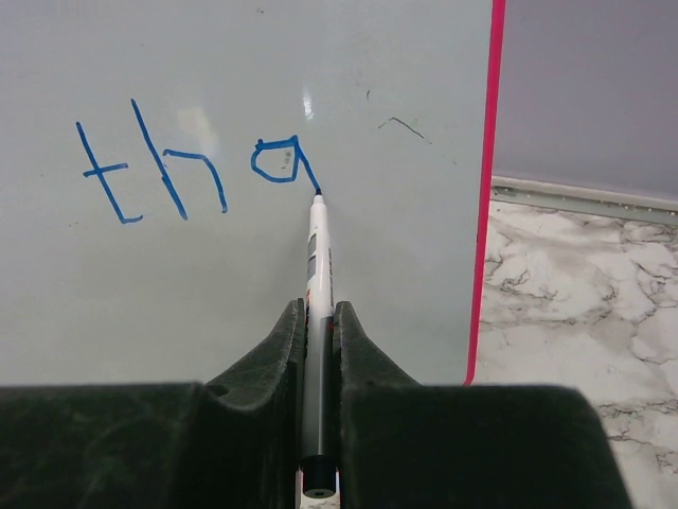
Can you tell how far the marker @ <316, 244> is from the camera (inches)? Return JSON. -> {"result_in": 6.7}
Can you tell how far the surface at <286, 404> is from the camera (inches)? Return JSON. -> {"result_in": 3.1}
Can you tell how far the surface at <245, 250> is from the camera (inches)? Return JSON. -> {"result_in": 8.3}
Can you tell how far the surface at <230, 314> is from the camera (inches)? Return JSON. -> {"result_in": 9.1}
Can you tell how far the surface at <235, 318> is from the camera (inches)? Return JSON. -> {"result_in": 9.2}
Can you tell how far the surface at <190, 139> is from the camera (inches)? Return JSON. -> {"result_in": 6.9}
